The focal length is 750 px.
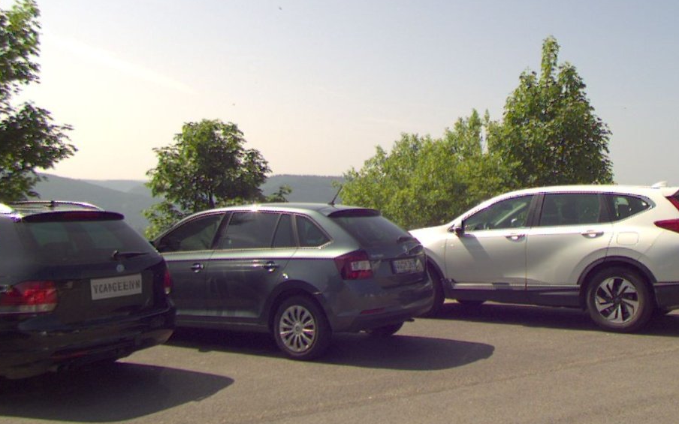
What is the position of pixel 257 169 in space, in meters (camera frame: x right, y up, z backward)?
(-2.22, 1.13, -20.63)

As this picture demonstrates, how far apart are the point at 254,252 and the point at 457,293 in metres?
3.15

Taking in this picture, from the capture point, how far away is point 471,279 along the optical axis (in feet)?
30.7

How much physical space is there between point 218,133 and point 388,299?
1533 centimetres

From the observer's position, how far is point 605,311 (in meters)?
8.24

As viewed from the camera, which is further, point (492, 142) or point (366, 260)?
point (492, 142)

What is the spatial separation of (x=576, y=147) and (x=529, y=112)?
131 centimetres

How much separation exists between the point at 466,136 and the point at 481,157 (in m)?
3.35

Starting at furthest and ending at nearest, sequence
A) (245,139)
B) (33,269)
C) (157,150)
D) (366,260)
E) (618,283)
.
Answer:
(245,139) > (157,150) > (618,283) > (366,260) > (33,269)

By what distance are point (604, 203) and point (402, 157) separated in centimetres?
908

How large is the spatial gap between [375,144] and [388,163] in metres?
2.09

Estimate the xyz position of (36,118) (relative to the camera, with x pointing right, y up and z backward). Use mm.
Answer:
(-6235, 1873, -15816)

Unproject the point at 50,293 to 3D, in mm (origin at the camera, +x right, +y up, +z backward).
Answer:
(-2143, -581, -5751)

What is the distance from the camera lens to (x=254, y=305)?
7.45 m

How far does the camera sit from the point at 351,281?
6809mm

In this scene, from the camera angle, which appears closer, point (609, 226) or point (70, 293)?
point (70, 293)

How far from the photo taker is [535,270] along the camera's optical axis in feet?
29.0

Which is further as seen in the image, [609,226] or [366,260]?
[609,226]

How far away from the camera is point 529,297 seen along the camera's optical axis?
8.92m

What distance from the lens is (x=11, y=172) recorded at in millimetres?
15841

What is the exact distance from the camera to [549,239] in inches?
344

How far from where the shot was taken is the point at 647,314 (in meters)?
8.01

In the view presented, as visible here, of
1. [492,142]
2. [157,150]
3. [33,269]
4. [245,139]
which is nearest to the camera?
[33,269]
